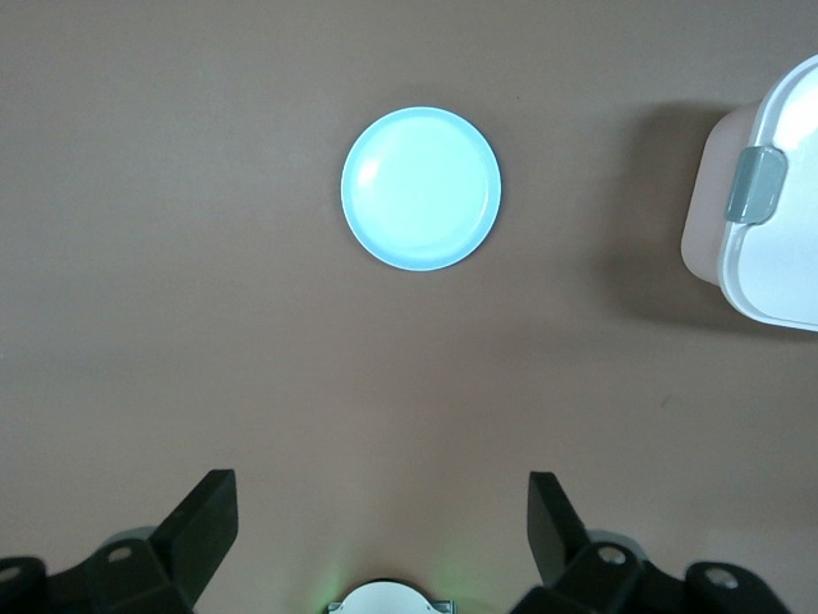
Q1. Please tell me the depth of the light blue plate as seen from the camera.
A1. 580 millimeters

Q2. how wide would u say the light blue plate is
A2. 185 millimeters

